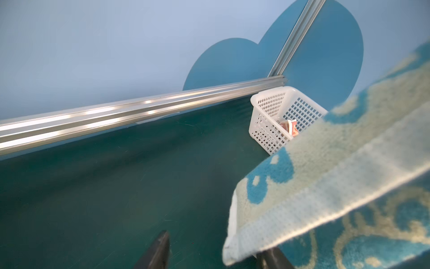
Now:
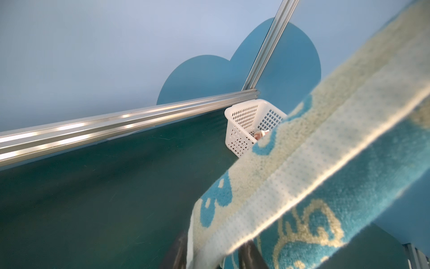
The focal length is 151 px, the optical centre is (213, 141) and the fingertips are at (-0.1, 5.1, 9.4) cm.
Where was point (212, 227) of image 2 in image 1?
[267, 203]
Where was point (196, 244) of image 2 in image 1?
[243, 218]
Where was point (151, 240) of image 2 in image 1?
[178, 219]
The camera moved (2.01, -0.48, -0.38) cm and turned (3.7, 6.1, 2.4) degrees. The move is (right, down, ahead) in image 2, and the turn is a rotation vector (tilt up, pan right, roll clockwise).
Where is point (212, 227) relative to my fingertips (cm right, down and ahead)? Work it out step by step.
Match in image 1: (267, 203)
Lens distortion: small
Corrected for the turn = (267, 203) rotated by (-3.7, -6.1, -2.4) degrees = (253, 210)
Shift in x = 253 − 212 = 41 px
Pixels from centre = 253 − 213 = 40 px
Depth = (focal length × move right − pixels from centre × move ahead) ÷ shift = (151 × 2.01 − 40 × (-0.38)) ÷ 41 = (303.51 − (-15.2)) ÷ 41 = 318.71 ÷ 41 = 7.8 cm
Right of the camera ≈ 0.0 cm
Down from the camera ≈ 4.1 cm
Offset = (right, down, depth) − fingertips = (0.0, 4.1, 7.8) − (-0.1, 5.1, 9.4) = (0.1, -1.0, -1.6) cm
Between the fingers? maybe
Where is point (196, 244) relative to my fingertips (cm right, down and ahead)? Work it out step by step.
Match in image 1: (243, 218)
Lens distortion: small
Corrected for the turn = (243, 218) rotated by (-3.7, -6.1, -2.4) degrees = (231, 228)
Shift in x = 231 − 196 = 35 px
Pixels from centre = 231 − 213 = 18 px
Depth = (focal length × move right − pixels from centre × move ahead) ÷ shift = (151 × 2.01 − 18 × (-0.38)) ÷ 35 = (303.51 − (-6.84)) ÷ 35 = 310.35 ÷ 35 = 8.9 cm
Right of the camera ≈ -1.0 cm
Down from the camera ≈ 5.6 cm
Offset = (right, down, depth) − fingertips = (-1.0, 5.6, 8.9) − (-0.1, 5.1, 9.4) = (-0.9, 0.5, -0.5) cm
Between the fingers? yes
